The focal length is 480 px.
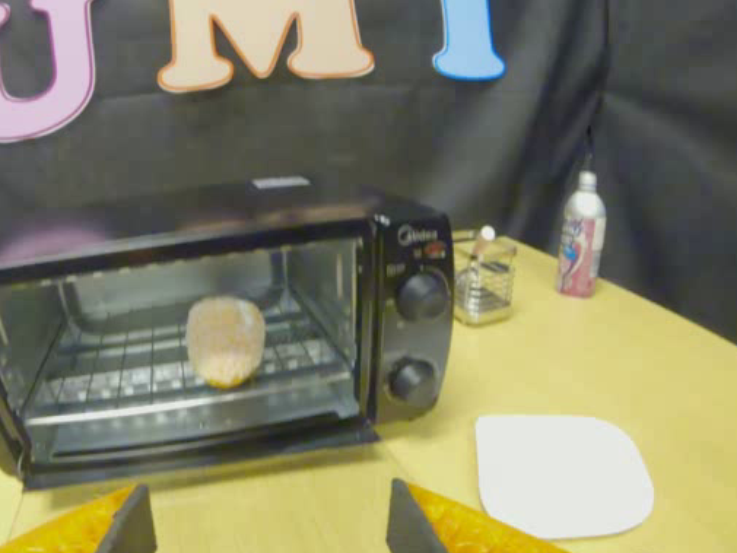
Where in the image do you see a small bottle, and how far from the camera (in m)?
(580, 235), 0.646 m

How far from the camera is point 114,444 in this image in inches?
11.06

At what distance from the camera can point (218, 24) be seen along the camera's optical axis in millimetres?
643

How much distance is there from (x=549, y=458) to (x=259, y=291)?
1.170 ft

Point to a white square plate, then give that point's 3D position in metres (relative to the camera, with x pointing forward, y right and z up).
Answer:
[561,474], at (0.307, 0.150, -0.162)

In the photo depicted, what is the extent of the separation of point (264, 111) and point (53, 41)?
0.381m

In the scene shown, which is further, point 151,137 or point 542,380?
point 151,137

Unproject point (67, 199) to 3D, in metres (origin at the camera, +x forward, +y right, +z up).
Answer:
(0.645, -0.470, 0.152)

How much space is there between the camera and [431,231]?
31.4 cm

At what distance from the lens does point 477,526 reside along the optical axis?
0.364 ft

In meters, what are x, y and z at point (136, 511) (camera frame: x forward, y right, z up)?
(0.110, -0.064, -0.078)

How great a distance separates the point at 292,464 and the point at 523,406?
22.1 cm

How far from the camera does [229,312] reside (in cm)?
32.1

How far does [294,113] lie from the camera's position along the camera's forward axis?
0.745 metres

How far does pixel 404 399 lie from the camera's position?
0.347 metres

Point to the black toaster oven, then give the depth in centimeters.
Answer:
(196, 326), 30.9 centimeters

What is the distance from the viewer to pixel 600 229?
64.3cm

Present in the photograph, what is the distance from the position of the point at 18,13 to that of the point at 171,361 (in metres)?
0.704

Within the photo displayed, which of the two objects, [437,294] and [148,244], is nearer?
[148,244]

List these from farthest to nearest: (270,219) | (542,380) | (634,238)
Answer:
(634,238) > (542,380) > (270,219)
